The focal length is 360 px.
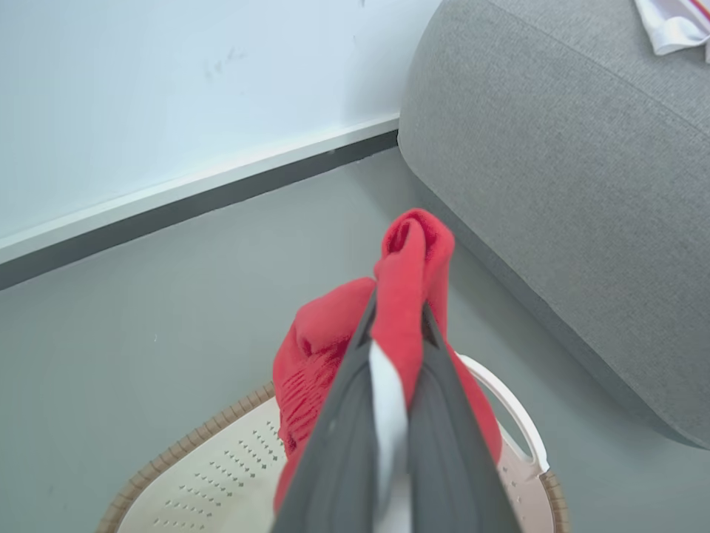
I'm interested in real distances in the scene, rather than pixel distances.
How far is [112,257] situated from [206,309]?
0.522 feet

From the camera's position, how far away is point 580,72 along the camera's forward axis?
0.938 ft

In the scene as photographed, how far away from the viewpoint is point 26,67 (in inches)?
13.59

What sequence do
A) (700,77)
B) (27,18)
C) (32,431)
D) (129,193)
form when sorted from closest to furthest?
(700,77)
(27,18)
(32,431)
(129,193)

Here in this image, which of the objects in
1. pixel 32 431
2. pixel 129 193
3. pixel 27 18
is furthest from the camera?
pixel 129 193

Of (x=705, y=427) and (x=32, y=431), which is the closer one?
(x=705, y=427)

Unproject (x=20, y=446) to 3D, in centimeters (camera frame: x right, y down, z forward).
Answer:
(-35.0, 18.8, 37.7)

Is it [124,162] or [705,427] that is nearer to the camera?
[705,427]

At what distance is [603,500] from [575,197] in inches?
13.76

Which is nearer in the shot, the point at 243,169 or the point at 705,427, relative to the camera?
the point at 705,427

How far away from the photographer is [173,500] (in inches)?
10.82

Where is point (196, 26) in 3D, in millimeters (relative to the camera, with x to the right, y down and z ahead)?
(-167, -254, 394)

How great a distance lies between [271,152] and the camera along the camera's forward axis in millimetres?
548

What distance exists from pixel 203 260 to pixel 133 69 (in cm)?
23.7

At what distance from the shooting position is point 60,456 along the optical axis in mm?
375

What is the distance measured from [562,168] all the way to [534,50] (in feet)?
0.36

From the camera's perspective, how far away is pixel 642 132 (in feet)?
0.85

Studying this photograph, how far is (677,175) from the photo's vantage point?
0.802 feet

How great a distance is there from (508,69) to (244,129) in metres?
0.34

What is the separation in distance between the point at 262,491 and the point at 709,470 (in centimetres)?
54.3

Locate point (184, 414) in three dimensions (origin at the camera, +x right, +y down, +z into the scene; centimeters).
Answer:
(-19.0, 16.6, 40.7)

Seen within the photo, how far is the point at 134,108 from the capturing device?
419 mm

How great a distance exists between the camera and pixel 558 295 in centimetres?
36.0
